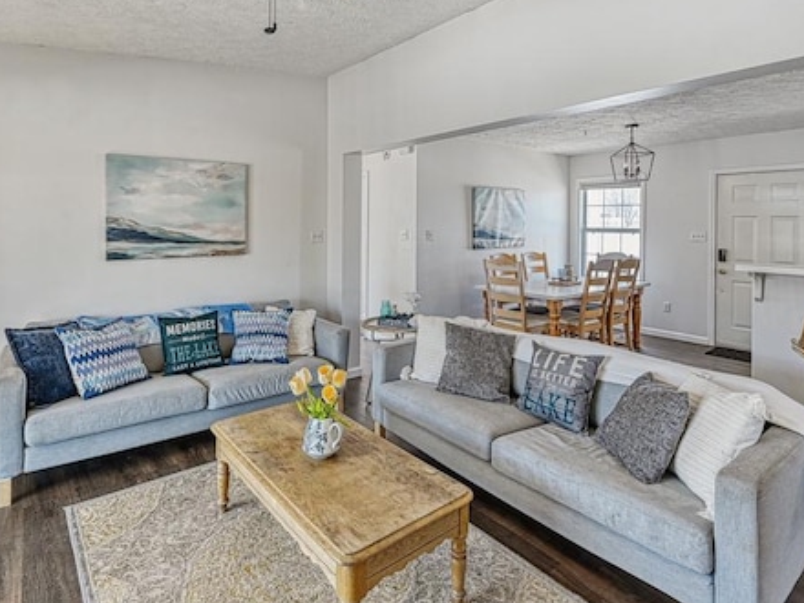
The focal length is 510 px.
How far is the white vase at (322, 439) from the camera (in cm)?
210.4
